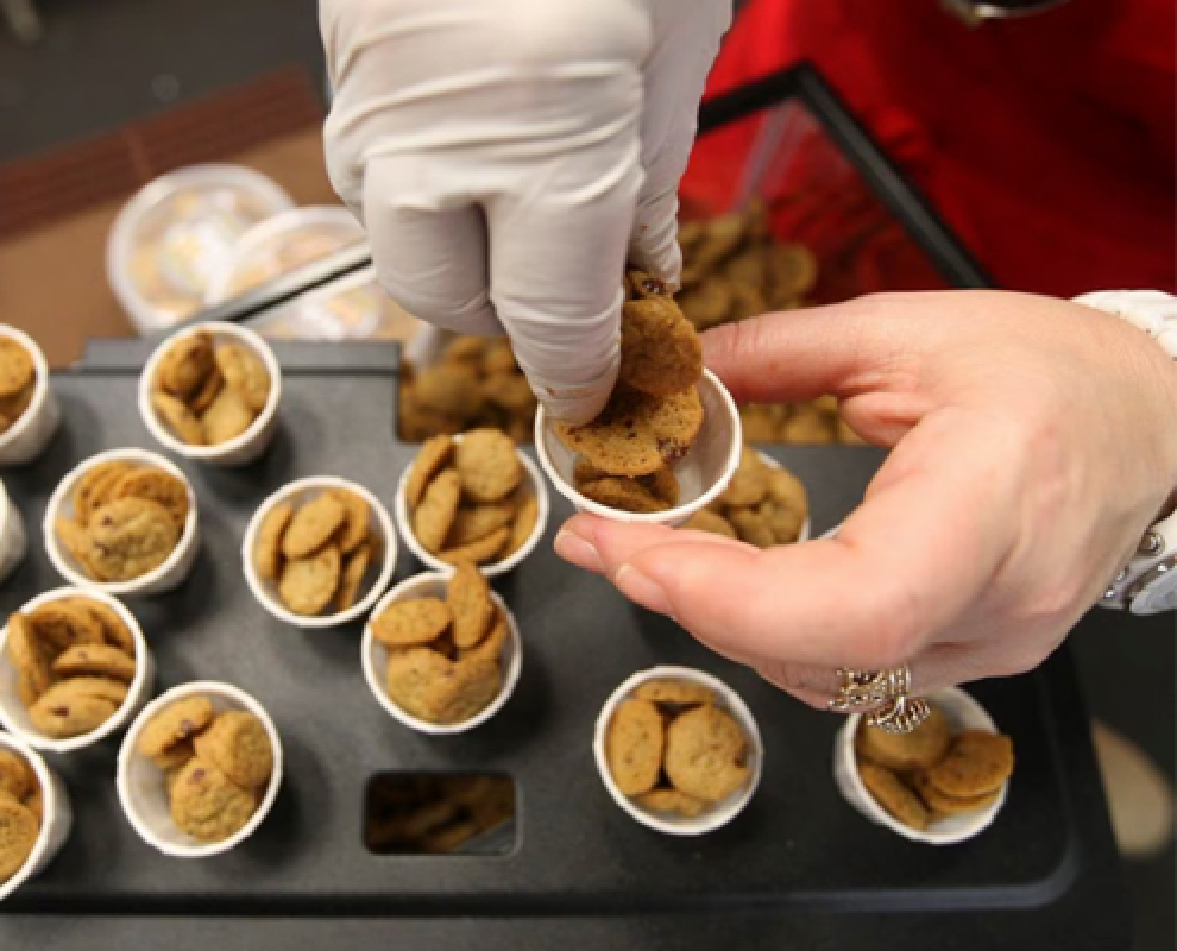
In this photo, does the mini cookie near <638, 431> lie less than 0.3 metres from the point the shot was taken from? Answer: no
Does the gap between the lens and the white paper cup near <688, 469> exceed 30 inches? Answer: no
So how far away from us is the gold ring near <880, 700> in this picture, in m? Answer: approx. 0.439 metres
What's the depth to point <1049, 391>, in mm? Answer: approx. 405 millimetres
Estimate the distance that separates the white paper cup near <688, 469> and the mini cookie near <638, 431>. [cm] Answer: approx. 4.5 centimetres
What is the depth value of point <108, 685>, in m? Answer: approx. 0.482 metres
